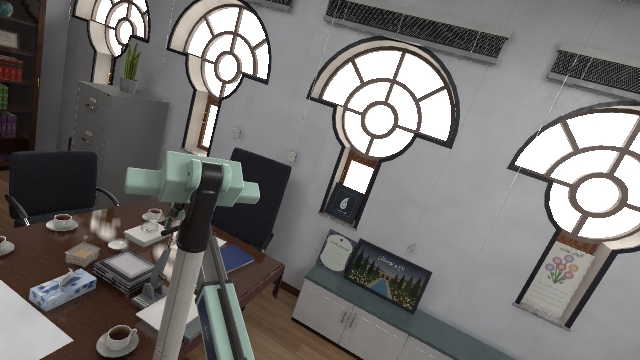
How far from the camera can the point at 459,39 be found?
221.6cm

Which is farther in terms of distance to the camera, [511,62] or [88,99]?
[88,99]

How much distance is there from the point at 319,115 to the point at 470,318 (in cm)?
207.7

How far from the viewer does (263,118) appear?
2953 millimetres

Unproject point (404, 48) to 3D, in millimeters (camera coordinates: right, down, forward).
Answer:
(699, -1088, 2585)

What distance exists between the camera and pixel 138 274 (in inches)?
58.73

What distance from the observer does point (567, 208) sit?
109.73 inches

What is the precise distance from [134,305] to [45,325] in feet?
1.001

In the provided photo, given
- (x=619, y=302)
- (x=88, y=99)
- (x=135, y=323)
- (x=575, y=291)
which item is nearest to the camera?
(x=135, y=323)

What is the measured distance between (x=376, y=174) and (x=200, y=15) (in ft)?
8.137

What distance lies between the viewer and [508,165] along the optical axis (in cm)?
225.6

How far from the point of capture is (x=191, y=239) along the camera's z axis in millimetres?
600

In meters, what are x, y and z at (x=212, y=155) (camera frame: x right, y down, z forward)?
(-1.112, -0.253, 3.232)

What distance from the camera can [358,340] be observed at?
2.469 meters

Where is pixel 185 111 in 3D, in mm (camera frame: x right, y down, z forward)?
(-1415, -720, 3287)

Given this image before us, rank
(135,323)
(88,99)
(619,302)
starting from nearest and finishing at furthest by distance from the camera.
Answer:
(135,323)
(619,302)
(88,99)

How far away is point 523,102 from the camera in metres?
2.176

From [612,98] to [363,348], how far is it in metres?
2.442

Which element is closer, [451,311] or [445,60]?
[445,60]

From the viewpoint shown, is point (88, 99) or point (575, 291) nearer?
point (575, 291)

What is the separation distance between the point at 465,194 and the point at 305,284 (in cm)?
145.8

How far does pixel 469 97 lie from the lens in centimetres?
229.5

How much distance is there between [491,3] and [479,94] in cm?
61.4
